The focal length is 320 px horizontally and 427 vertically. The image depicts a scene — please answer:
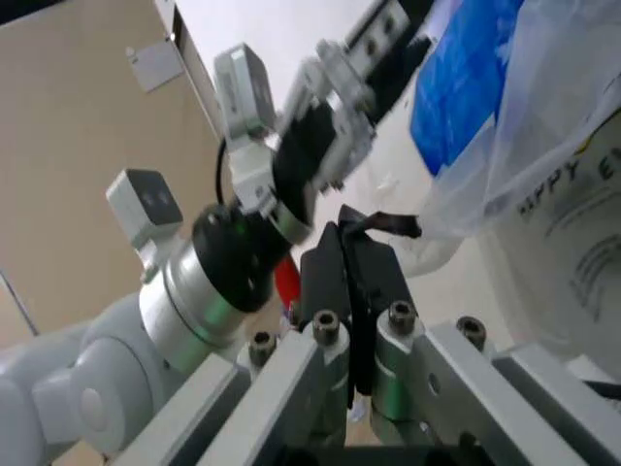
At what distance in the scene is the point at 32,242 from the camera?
1792 mm

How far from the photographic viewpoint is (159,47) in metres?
2.107

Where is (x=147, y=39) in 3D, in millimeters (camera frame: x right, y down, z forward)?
(-1060, -984, 2083)

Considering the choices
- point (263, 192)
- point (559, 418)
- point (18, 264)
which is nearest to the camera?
point (559, 418)

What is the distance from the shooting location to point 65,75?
189.7 centimetres

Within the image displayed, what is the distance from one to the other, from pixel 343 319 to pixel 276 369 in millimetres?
29

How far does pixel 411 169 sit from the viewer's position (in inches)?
19.22

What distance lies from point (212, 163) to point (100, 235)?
765mm

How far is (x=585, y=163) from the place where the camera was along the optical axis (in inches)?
10.54

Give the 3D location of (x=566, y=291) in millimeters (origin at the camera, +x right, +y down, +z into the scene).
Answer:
(248, 40, 299)

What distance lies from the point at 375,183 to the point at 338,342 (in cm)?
49.7

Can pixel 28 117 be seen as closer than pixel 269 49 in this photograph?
No

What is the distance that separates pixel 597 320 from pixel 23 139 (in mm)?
2479

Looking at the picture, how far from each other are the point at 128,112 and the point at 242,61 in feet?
7.171

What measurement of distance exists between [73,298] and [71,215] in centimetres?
37.2

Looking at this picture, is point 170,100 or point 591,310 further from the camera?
point 170,100

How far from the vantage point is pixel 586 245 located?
11.00 inches

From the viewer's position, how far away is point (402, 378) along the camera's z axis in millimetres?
88

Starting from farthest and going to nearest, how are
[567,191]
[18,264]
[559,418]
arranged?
[18,264] → [567,191] → [559,418]

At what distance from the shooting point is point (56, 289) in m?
1.826

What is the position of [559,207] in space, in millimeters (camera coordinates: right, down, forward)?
(227, -20, 281)

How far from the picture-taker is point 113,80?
78.28 inches

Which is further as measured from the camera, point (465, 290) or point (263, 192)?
point (465, 290)
